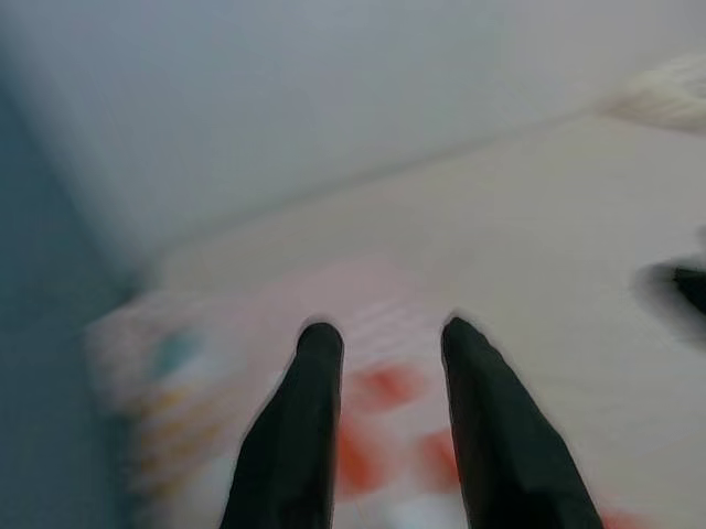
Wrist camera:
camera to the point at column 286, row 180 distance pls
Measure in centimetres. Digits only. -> 84.6
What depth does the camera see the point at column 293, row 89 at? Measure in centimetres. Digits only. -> 78.5
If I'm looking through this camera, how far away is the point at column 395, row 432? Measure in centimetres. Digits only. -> 32.2
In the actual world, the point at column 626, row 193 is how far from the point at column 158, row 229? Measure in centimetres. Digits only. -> 85.8
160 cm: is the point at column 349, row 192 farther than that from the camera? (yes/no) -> No.
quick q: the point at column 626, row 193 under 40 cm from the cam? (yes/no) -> No.
